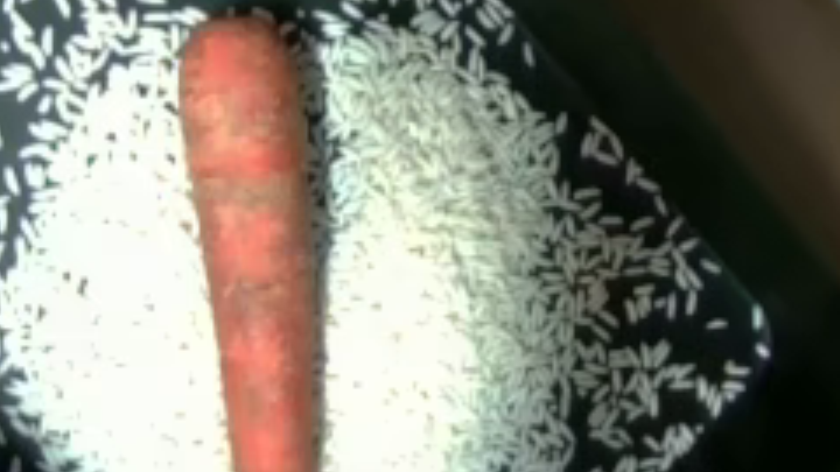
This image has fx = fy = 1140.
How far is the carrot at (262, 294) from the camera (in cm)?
26.1
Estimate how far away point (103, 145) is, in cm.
26.9
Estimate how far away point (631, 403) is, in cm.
30.1
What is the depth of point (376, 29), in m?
0.285
